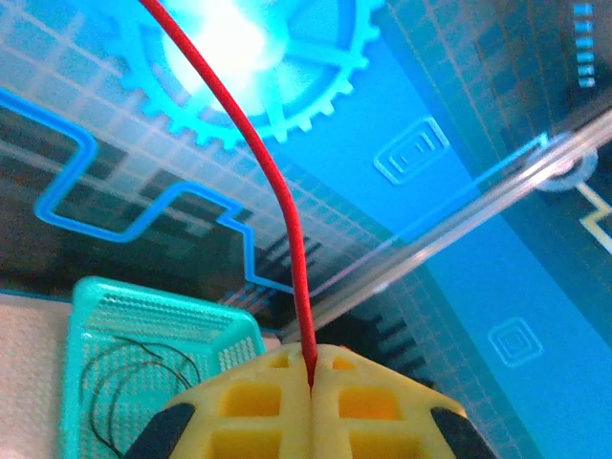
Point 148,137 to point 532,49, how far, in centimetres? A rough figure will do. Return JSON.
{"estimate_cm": 53}
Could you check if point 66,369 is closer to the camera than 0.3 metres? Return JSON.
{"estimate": false}
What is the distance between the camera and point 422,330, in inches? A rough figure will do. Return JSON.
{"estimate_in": 32}
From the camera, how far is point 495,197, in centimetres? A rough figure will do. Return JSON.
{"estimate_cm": 77}
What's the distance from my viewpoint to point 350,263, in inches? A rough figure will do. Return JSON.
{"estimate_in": 33}
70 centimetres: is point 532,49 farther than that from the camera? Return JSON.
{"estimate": false}
